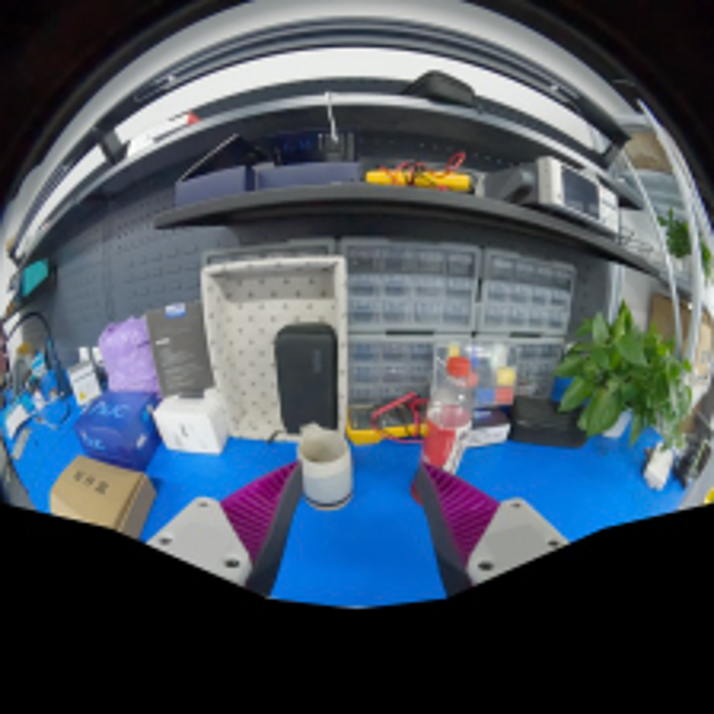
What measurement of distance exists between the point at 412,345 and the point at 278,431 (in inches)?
12.71

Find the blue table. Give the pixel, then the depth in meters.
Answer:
[368, 543], 0.321 meters

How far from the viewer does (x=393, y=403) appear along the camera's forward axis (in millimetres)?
562

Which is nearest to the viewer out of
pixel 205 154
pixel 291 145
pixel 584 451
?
pixel 291 145

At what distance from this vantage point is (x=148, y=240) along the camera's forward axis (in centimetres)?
59.5

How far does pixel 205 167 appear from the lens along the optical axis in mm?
351

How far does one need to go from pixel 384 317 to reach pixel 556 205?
384 millimetres

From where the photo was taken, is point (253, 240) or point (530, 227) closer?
point (530, 227)

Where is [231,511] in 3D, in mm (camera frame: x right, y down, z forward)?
(-49, 59, 85)

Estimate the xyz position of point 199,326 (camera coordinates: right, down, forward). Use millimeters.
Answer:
(-319, -58, 491)

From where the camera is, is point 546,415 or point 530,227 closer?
point 530,227

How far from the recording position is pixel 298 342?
1.496 ft

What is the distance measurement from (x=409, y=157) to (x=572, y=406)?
64.8 cm

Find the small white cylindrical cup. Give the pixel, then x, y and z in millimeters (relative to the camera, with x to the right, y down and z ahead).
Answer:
[323,470], at (-47, 151, 344)

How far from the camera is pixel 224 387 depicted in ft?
1.629

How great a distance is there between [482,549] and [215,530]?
0.285 ft

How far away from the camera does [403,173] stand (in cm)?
36.7

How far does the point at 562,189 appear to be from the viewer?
10.73 inches

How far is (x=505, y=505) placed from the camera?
86 mm
